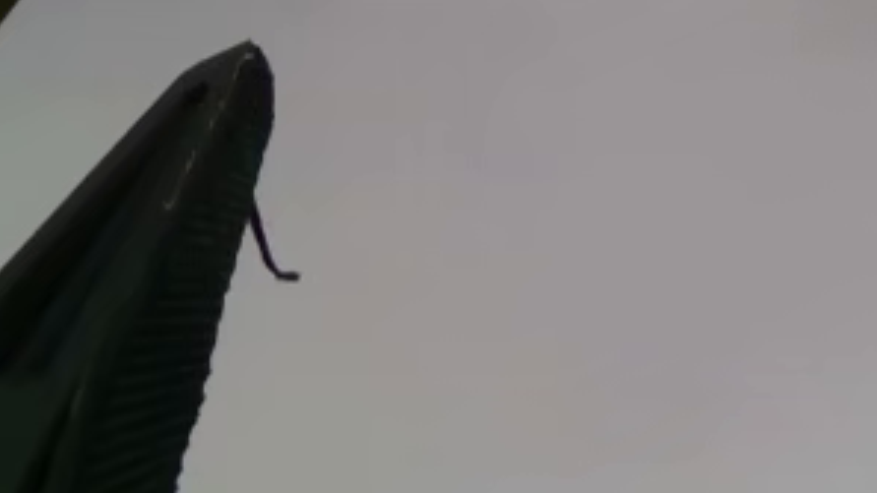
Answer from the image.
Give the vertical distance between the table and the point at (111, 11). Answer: 0.0 centimetres
